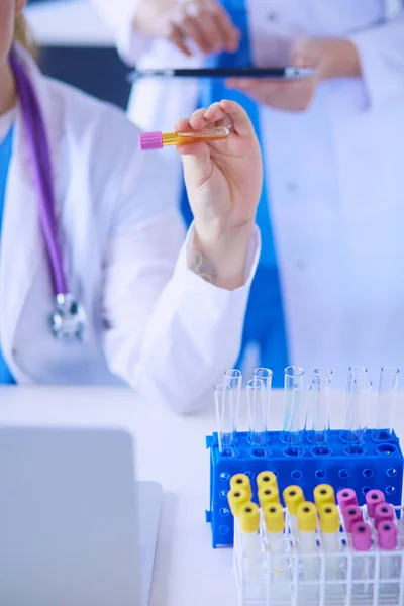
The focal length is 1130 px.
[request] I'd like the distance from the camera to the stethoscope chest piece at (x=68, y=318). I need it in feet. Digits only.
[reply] 4.6
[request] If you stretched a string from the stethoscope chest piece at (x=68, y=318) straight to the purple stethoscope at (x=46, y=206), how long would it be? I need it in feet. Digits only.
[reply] 0.5
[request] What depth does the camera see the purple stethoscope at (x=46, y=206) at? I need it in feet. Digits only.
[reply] 4.6
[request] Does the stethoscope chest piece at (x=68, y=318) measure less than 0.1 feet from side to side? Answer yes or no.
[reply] No.
